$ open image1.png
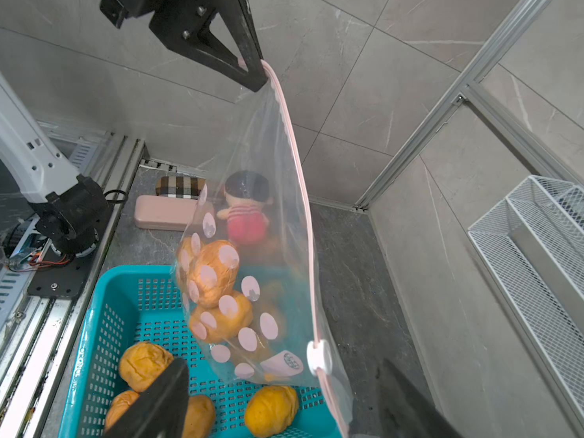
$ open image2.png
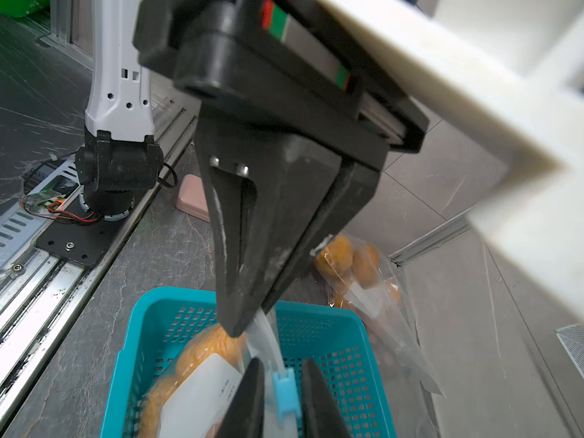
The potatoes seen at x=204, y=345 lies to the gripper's left.
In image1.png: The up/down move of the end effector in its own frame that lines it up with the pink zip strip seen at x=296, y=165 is 45 millimetres up.
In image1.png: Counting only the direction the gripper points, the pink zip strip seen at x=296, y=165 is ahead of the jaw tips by 88 millimetres.
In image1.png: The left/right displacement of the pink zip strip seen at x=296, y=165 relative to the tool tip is 4 millimetres right.
